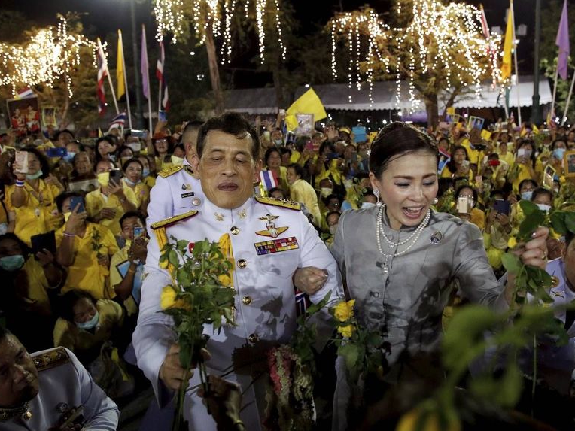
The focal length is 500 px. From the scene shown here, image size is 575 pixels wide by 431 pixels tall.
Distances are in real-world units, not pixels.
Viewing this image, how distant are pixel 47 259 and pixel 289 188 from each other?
427 cm

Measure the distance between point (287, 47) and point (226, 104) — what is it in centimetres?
596

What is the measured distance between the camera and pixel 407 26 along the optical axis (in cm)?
2421

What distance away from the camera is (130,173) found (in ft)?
25.2

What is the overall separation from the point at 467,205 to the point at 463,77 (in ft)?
63.6

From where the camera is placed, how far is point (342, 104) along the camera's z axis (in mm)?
30775

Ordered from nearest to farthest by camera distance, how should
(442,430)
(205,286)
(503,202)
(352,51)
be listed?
(442,430) → (205,286) → (503,202) → (352,51)

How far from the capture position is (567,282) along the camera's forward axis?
114 inches

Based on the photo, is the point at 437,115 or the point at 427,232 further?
the point at 437,115

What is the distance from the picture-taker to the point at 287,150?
430 inches

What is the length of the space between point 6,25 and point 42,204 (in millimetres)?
29931

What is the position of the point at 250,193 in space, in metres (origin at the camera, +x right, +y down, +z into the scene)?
(-0.19, -0.11, 2.54)

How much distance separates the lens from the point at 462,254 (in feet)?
7.72

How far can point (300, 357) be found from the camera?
198cm

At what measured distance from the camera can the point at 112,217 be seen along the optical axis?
6397mm

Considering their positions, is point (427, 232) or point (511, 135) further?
point (511, 135)

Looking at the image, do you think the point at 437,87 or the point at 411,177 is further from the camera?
the point at 437,87

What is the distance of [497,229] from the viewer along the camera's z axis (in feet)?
18.9

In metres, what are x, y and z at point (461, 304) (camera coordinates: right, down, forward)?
(1.20, 0.61, 3.36)

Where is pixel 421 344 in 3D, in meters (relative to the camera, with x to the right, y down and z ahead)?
(0.65, 0.63, 2.41)

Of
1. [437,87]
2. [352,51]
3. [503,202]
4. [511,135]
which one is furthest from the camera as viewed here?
[352,51]

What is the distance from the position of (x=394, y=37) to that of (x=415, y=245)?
23771mm

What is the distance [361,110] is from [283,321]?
32.2 metres
